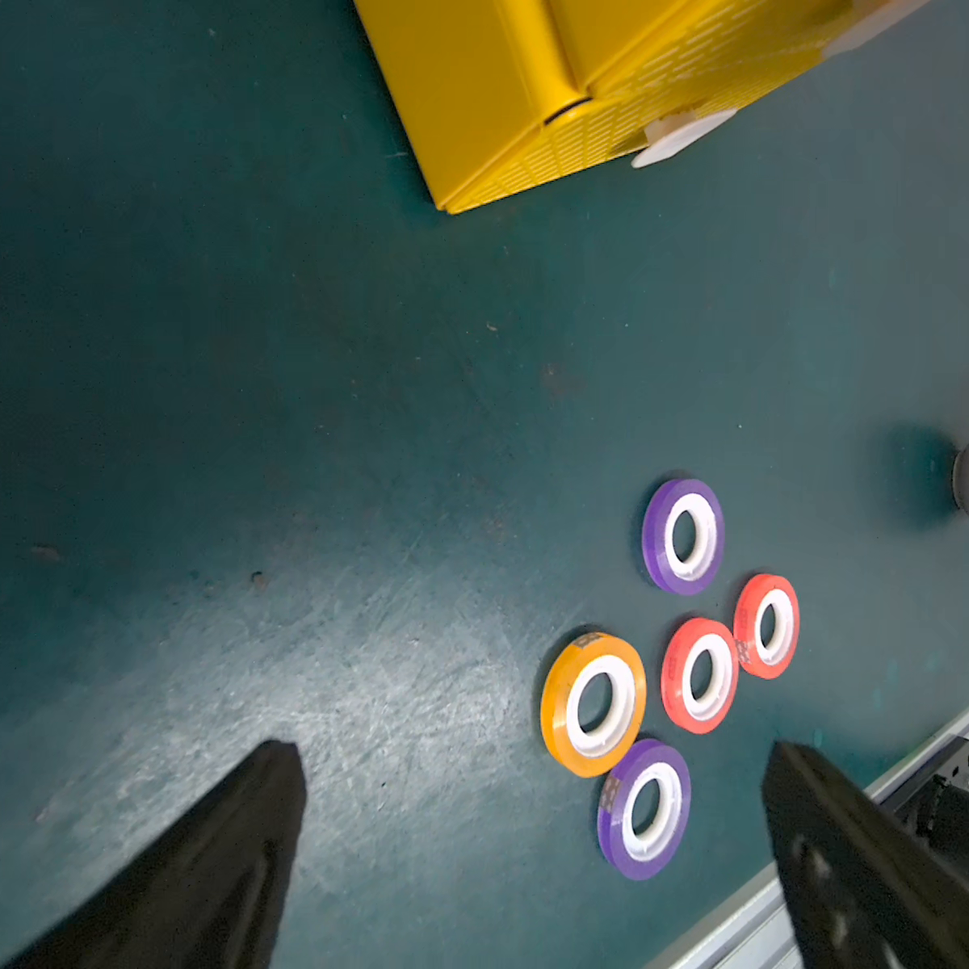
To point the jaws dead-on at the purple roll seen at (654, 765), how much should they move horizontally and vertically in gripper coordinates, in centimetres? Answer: right by 5 centimetres, then down by 14 centimetres
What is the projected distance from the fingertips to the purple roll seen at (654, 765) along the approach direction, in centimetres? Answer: about 10 centimetres
